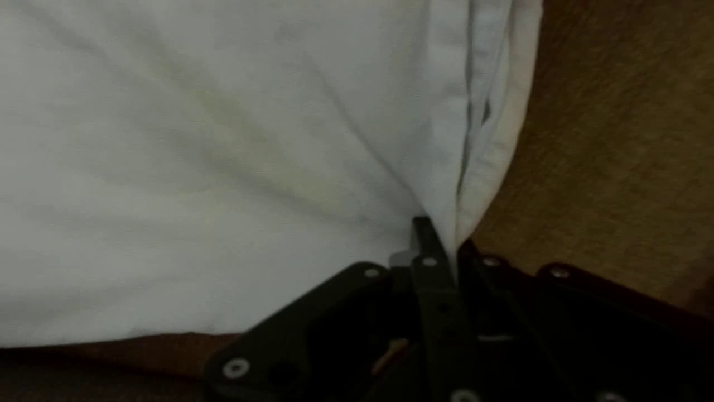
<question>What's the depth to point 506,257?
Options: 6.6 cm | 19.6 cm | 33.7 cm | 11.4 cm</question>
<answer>19.6 cm</answer>
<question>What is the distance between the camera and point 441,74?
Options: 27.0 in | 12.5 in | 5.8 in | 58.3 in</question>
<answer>5.8 in</answer>
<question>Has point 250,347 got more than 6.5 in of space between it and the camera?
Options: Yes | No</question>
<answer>No</answer>
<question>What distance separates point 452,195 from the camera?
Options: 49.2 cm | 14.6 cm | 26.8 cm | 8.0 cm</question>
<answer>14.6 cm</answer>
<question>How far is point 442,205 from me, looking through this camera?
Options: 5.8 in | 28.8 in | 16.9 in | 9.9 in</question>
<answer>5.8 in</answer>
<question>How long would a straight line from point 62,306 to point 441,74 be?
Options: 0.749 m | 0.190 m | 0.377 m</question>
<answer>0.190 m</answer>
